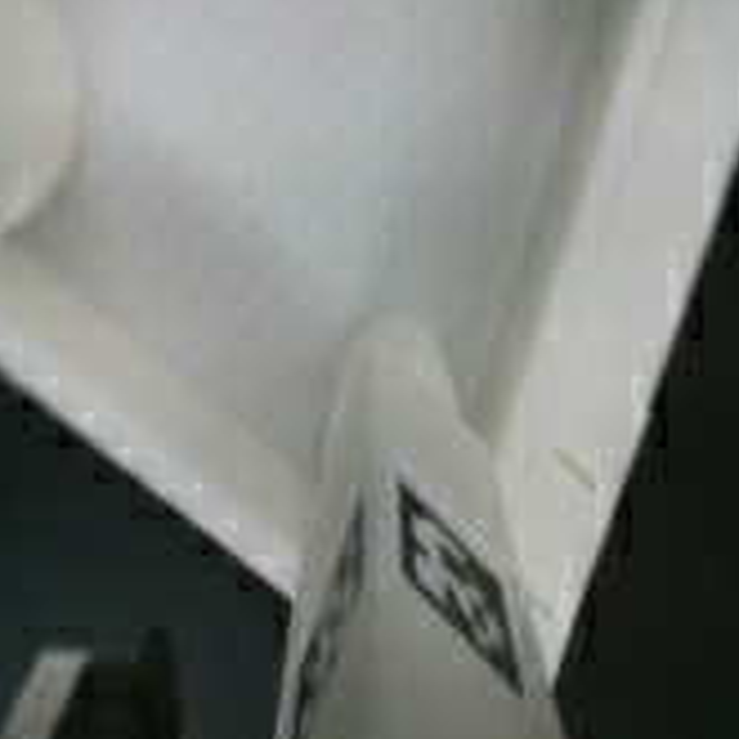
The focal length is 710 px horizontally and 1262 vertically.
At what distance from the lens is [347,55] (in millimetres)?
174

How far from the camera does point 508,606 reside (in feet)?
0.378

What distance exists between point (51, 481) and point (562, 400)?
0.436ft

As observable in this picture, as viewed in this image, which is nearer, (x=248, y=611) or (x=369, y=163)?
(x=369, y=163)

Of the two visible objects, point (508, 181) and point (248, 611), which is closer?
point (508, 181)

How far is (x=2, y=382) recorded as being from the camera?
0.624 feet

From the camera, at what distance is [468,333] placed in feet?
0.605

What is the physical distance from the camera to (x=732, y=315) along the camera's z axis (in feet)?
0.603

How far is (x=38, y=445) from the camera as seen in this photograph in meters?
0.193

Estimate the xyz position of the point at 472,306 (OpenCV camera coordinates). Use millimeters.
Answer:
(27, -9, 183)

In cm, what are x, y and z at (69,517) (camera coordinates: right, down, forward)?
(-7.9, 2.2, 19.6)

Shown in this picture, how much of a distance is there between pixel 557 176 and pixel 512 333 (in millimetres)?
24

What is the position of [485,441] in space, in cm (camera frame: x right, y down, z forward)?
(2.8, 1.0, 17.1)

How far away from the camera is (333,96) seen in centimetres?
17.5

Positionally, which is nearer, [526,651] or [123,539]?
[526,651]

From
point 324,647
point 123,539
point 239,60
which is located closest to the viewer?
point 324,647

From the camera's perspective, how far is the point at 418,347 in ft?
0.574

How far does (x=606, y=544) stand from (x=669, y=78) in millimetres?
79

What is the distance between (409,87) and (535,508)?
6.6 cm

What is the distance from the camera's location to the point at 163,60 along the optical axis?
17.5 cm

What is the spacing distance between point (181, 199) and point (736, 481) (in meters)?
0.155

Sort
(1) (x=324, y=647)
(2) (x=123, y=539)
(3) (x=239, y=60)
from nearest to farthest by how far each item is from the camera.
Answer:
1. (1) (x=324, y=647)
2. (3) (x=239, y=60)
3. (2) (x=123, y=539)

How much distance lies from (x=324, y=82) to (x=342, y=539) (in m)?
0.079
